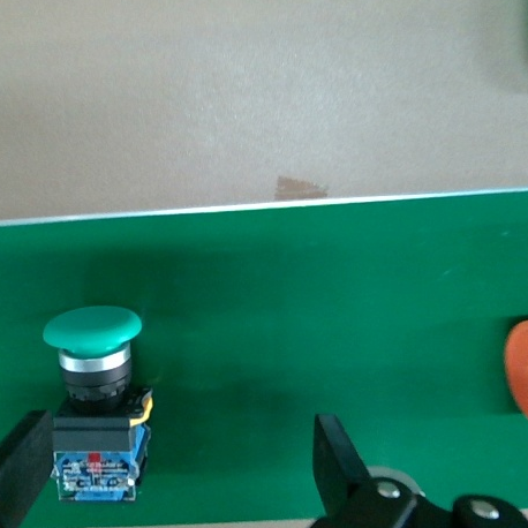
- Tell me whether the green-capped button at (92, 389) is above or below the gripper axis in the wrist view, and how far. Report lengths in m.
- 0.009 meters up
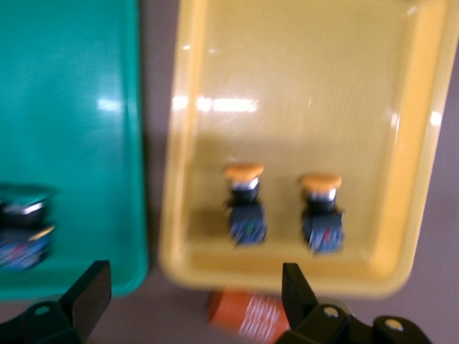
- Tell me whether the yellow tray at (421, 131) is above or below the gripper axis in the wrist view, and how far. Report lengths in m.
- 0.076 meters up
